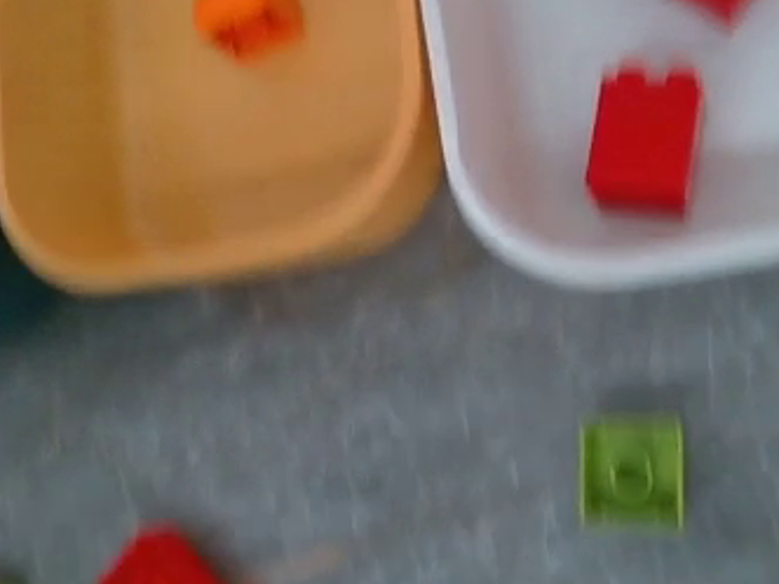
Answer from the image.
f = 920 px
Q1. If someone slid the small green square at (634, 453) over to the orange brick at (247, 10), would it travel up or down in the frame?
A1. up

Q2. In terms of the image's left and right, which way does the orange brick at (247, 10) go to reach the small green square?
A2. right

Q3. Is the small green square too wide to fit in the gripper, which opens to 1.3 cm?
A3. yes

